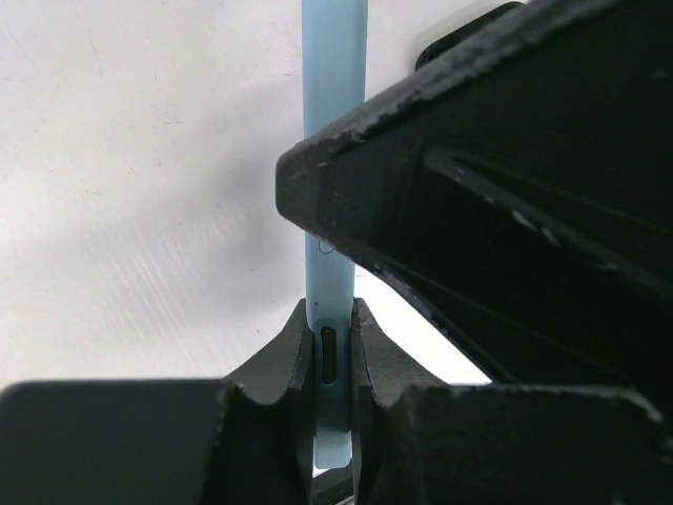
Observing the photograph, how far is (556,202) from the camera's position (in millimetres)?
49

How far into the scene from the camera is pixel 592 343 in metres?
0.055

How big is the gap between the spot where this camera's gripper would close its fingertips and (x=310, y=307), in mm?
43

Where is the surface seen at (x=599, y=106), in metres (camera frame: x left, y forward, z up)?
(-0.026, 0.041, 0.015)

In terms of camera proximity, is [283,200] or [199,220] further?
[199,220]

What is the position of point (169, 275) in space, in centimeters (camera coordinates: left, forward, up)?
(9.5, 23.1, -0.9)

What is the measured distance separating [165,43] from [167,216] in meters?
0.092

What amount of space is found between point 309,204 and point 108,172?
19.3 cm

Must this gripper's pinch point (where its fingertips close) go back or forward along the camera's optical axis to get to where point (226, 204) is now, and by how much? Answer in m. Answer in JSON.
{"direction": "forward", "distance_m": 0.082}

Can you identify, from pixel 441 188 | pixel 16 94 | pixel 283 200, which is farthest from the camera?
pixel 16 94

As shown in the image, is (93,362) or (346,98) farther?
(93,362)

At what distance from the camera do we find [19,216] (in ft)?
0.709

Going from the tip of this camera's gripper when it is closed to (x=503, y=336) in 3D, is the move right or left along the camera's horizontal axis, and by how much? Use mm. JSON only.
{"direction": "right", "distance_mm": 26}

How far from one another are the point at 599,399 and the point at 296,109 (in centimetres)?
22.5

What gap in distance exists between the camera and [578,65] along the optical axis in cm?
4.0

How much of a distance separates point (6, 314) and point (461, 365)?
0.265 m

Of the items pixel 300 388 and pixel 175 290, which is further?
pixel 175 290

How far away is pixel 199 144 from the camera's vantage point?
22.6cm

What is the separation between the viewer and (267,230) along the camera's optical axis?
0.776 feet

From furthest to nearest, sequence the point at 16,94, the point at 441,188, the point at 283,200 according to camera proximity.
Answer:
the point at 16,94, the point at 283,200, the point at 441,188

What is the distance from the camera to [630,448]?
0.031 metres

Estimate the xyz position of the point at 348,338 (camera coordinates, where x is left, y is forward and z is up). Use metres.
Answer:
(-0.003, 0.110, -0.021)

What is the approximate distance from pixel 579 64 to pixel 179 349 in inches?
9.39

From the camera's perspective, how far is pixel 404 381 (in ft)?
0.252

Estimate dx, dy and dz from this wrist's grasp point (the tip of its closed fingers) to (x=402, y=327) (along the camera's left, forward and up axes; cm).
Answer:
(-4.1, 10.6, -2.5)

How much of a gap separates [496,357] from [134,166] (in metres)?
0.219

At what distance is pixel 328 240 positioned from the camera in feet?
0.244
